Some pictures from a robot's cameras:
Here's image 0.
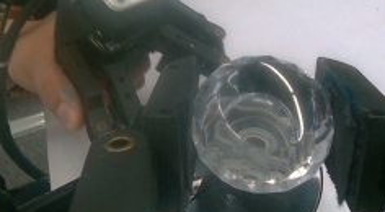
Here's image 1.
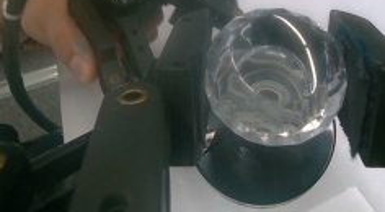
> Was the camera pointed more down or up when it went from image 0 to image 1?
down
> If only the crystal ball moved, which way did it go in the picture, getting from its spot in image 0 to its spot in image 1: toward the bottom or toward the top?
toward the top
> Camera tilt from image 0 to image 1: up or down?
down
